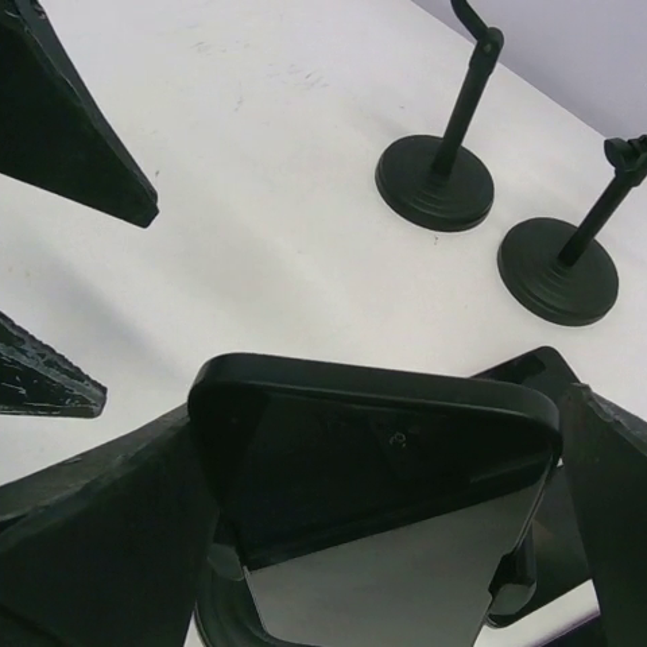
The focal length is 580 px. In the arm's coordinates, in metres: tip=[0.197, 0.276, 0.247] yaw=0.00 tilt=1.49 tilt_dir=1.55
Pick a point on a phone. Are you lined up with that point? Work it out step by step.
Phone: pixel (371, 458)
Spot straight below the gripper: (315, 584)
Offset right in the image: about -0.010 m (measured in the arm's xy plane; from this camera angle, the point appears right of the landing spot)
Offset up in the image: about -0.026 m (measured in the arm's xy plane; from this camera angle, the point appears above the landing spot)
Image right, in the arm's axes = (cos(yaw), sin(yaw)) = (cos(0.00), sin(0.00)) = (1.000, 0.000)
Image up, in the arm's axes = (-sin(yaw), cos(yaw)) = (0.000, 1.000)
Move = offset right * image right + offset up * image up = -0.010 * (1.000, 0.000) + (-0.026) * (0.000, 1.000) = (-0.010, -0.026) m
Target = tip + move = (0.197, 0.276) + (-0.010, -0.026) = (0.187, 0.250) m
Distance to move = sqrt((-0.010)^2 + (-0.026)^2) = 0.028 m
Lined up (within 0.02 m)? 0.028 >= 0.02, so no
